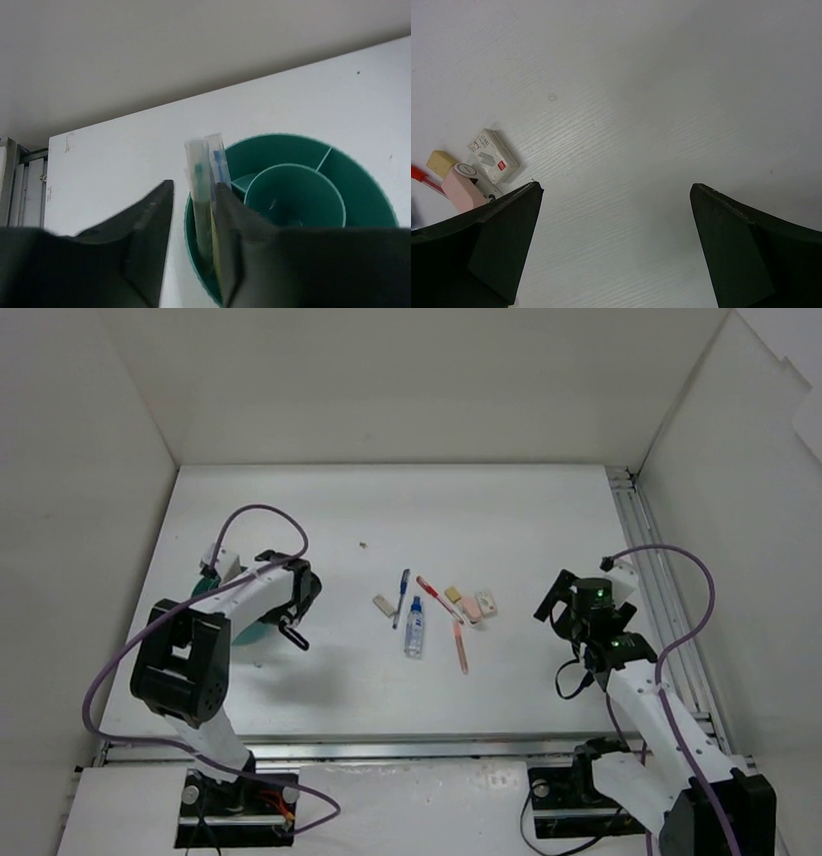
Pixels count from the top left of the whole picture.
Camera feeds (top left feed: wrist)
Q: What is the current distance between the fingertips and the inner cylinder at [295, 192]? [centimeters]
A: That's about 9.2 cm.
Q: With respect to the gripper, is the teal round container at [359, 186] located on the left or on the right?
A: The answer is right.
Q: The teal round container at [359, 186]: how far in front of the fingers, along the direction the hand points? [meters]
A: Still 0.027 m.
